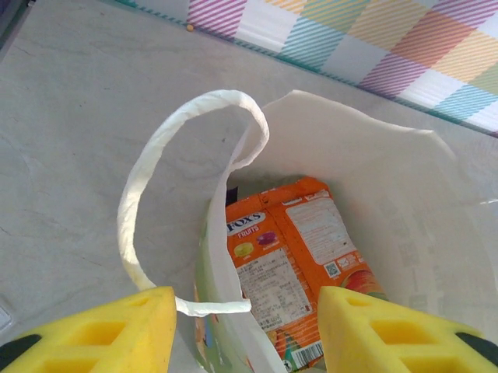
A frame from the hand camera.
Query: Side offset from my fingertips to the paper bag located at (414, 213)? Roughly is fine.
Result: right 14 cm
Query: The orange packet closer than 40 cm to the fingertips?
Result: yes
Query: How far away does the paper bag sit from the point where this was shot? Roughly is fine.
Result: roughly 26 cm
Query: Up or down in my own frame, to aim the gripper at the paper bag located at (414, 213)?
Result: down
